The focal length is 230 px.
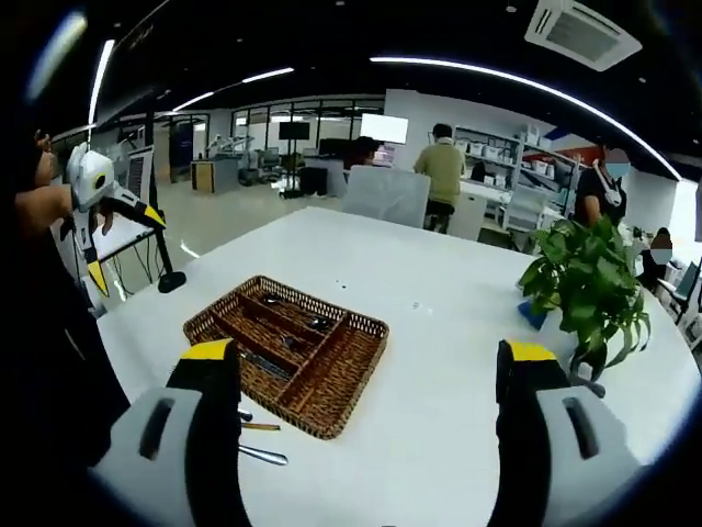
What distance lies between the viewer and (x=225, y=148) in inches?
181.00

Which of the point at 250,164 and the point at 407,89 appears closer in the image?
the point at 407,89

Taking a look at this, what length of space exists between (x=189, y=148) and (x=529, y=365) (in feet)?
23.460

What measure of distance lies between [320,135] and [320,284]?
5.761 m

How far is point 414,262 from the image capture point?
785 mm

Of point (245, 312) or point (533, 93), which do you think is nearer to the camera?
point (245, 312)

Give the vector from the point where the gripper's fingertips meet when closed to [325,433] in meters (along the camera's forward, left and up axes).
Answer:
(0.112, 0.065, -0.210)

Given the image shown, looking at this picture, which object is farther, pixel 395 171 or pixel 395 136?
pixel 395 136

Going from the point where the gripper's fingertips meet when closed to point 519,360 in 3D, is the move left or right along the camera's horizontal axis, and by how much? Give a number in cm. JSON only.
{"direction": "right", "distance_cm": 5.5}

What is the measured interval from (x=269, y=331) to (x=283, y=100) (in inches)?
257.38

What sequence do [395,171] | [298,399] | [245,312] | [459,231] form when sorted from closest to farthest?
[298,399]
[245,312]
[395,171]
[459,231]

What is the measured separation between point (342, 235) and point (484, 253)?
24.24 inches

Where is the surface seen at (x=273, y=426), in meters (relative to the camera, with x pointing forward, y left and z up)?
(0.253, 0.138, -0.281)

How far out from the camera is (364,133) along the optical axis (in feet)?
9.058

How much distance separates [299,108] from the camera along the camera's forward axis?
525.2 cm

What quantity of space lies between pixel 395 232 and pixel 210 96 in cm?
683.8

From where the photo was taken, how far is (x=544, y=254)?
41.3 centimetres

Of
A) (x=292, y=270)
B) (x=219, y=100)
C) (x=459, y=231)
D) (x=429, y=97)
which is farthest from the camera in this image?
(x=219, y=100)

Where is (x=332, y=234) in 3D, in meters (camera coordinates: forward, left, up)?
(0.942, 0.125, 0.039)

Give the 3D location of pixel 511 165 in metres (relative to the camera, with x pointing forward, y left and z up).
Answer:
(3.850, -3.030, 1.609)

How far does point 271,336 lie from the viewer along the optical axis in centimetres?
42.3

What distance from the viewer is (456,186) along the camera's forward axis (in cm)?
212.8

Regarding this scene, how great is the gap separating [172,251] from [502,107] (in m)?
6.127

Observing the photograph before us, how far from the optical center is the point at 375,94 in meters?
4.794

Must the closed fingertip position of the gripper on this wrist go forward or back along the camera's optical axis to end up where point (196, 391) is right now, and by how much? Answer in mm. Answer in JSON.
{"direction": "back", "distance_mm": 73}

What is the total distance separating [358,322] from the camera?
18.22 inches

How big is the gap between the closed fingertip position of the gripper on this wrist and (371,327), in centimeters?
34.8
